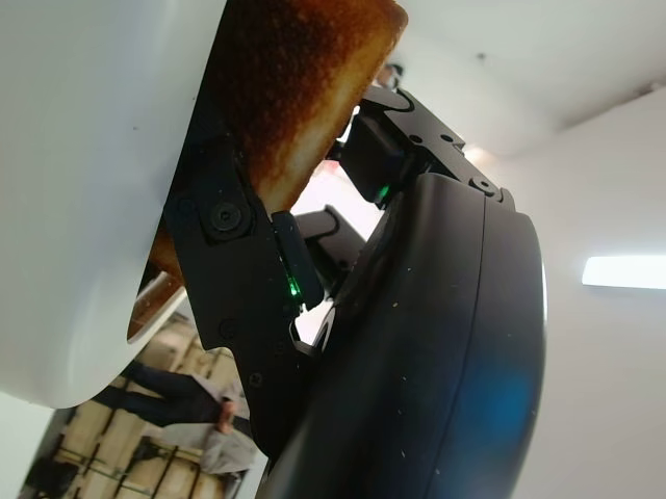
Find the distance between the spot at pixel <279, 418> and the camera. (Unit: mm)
About 66 millimetres.
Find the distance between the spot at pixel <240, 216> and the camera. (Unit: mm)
About 70 millimetres.
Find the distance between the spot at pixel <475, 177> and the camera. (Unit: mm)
About 89 millimetres.
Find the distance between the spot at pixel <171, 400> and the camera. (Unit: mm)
About 1696 millimetres.
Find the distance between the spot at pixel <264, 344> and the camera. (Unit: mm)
About 68 millimetres.
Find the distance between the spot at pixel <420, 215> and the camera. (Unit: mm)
About 70 millimetres.
